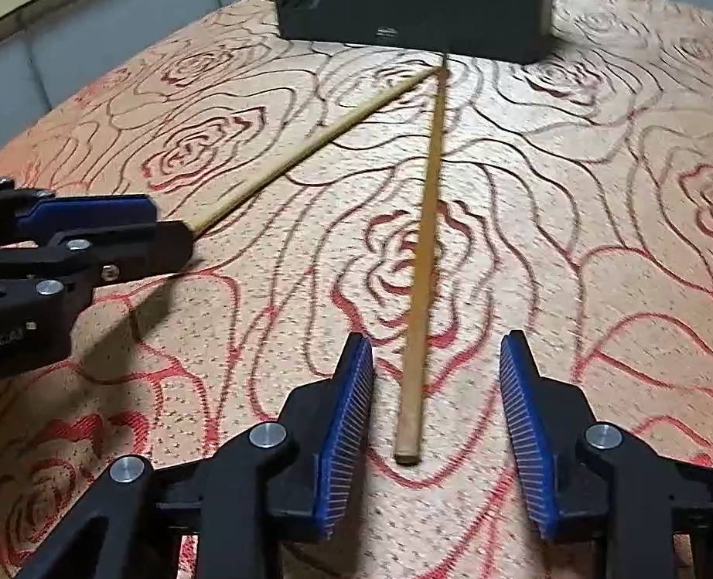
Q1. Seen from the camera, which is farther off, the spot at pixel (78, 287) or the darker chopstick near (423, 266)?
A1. Probably the darker chopstick near (423, 266).

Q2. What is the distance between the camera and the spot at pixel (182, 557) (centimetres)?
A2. I'd say 10.0 centimetres.

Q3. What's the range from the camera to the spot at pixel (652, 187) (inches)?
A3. Roughly 6.7 inches.

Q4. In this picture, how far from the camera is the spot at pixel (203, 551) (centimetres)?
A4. The depth is 6.0 centimetres.

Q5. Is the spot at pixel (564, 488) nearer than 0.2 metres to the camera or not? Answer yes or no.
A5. Yes

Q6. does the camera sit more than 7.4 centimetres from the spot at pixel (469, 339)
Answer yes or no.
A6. Yes

